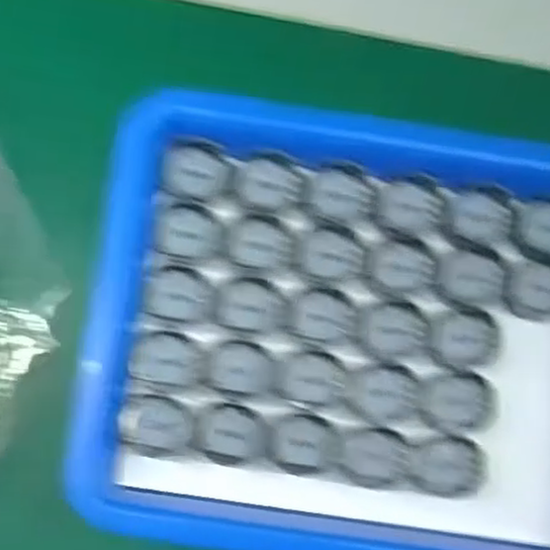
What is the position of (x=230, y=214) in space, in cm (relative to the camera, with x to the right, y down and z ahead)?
(-1.8, -2.4, 31.7)

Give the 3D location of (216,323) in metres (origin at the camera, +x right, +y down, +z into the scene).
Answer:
(-0.024, 0.020, 0.306)

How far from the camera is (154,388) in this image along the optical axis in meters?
0.300

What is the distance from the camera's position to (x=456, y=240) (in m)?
0.320

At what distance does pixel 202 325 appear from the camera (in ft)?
1.002

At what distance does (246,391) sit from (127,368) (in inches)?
1.93

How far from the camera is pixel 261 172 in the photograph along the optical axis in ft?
1.048

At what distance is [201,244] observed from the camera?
313mm

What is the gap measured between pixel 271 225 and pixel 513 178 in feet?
0.325

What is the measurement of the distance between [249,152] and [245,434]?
0.115 metres

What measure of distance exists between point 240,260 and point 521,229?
0.390ft

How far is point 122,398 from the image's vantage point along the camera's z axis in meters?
0.296

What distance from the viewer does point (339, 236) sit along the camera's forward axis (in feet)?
1.037

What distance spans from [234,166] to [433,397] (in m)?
0.124

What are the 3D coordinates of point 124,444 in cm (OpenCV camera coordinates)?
(-6.0, 6.8, 29.5)

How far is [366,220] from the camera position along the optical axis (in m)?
0.319

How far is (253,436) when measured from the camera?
295 mm

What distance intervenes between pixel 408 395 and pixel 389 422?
14 millimetres
